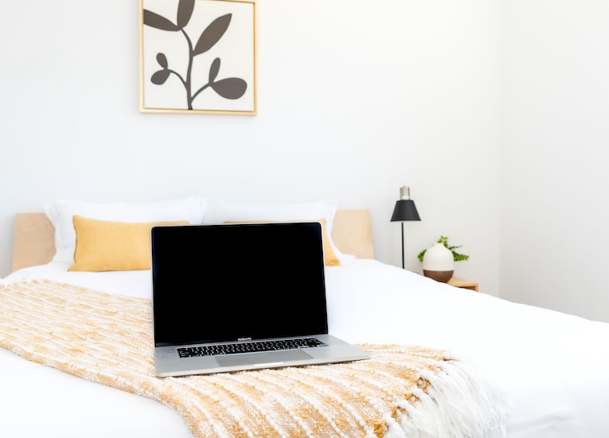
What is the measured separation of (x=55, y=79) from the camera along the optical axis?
10.2 feet

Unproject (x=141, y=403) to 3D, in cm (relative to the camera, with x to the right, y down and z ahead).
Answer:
(-30, 34, 107)

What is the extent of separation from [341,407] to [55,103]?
2639 millimetres

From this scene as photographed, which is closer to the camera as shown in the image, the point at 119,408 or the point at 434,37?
the point at 119,408

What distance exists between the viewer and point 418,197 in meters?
3.65

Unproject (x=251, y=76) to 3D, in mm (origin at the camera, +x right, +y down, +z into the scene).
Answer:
(-306, -813, 3326)

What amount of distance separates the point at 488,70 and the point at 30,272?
2945 mm

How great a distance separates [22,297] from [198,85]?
65.2 inches

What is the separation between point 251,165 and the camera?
3369mm

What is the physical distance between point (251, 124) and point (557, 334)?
2.26 metres

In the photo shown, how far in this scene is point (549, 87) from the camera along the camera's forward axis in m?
3.35

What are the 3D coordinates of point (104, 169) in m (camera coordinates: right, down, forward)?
(-1.09, -0.27, 3.17)

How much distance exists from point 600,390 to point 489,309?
598 mm

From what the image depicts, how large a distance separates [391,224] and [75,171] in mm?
1863

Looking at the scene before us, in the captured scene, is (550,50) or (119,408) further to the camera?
(550,50)

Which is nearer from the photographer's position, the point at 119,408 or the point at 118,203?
the point at 119,408

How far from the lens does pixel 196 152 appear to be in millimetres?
3285

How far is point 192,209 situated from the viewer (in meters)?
3.08

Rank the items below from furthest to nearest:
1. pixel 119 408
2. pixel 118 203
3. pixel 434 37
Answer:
1. pixel 434 37
2. pixel 118 203
3. pixel 119 408

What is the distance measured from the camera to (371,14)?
355cm

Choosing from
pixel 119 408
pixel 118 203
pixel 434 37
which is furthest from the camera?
pixel 434 37

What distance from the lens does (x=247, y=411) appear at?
1.04m

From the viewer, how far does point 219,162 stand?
10.9 feet
